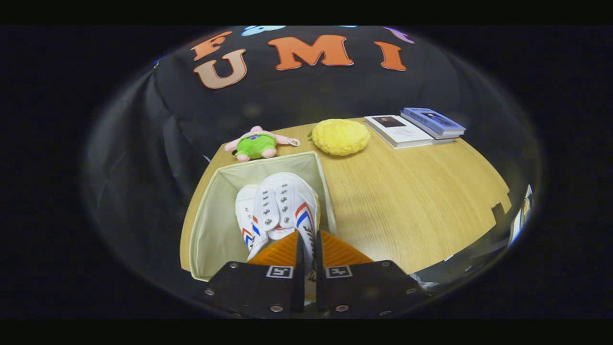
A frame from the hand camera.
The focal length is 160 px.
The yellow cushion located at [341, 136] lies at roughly 39.6 cm from the camera.
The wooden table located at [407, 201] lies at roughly 31.5 cm from the camera.
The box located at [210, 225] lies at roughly 21.4 cm from the camera.
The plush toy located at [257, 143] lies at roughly 45.0 cm from the camera.
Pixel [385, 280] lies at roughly 5.6 cm from the camera.
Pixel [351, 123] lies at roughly 42.1 cm from the camera.
